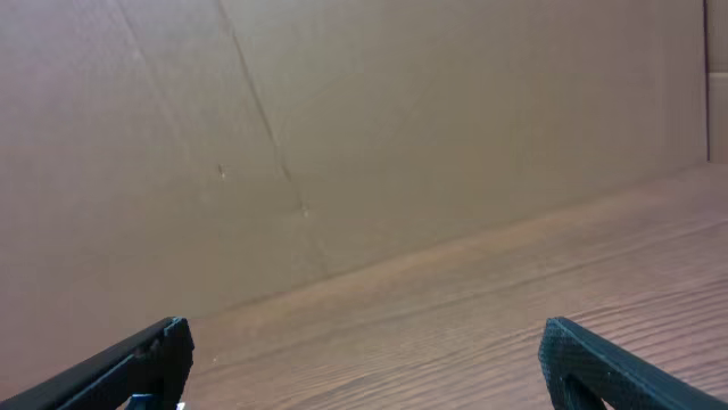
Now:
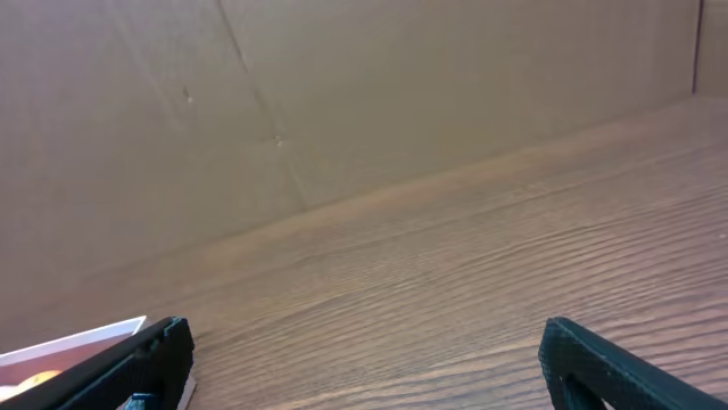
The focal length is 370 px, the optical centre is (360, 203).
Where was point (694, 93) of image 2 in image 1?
[709, 162]
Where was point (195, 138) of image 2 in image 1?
[226, 210]
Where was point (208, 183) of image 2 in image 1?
[237, 252]
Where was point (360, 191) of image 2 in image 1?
[382, 259]
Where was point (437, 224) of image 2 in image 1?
[461, 298]
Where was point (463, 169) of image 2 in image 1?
[483, 236]
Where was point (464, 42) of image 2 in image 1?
[480, 120]
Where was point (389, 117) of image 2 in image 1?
[410, 189]
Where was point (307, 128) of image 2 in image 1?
[332, 200]
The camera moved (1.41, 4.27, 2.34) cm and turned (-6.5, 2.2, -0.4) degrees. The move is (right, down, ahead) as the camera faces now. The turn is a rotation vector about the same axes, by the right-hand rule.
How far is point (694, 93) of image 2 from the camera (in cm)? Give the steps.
Same point in image 1: (709, 162)
Lens distortion: small
With the camera's turn undone = (709, 162) rotated by (6.5, -2.2, 0.4) degrees = (690, 123)
Disparity in y = 123 - 93 = 30 px
Pixels from centre = 123 - 203 = -80 px
Depth = (focal length * move down - pixels from centre * move ahead) / disparity = (370 * 4.27 - (-80) * 2.34) / 30 = (1579.9 - (-187.2)) / 30 = 1767.1 / 30 = 58.9 cm
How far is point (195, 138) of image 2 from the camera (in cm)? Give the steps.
Same point in image 1: (226, 210)
Lens distortion: small
With the camera's turn undone = (226, 210) rotated by (6.5, -2.2, 0.4) degrees = (209, 167)
Disparity in y = 167 - 138 = 29 px
Pixels from centre = 167 - 203 = -36 px
Depth = (focal length * move down - pixels from centre * move ahead) / disparity = (370 * 4.27 - (-36) * 2.34) / 29 = (1579.9 - (-84.24)) / 29 = 1664.14 / 29 = 57.4 cm
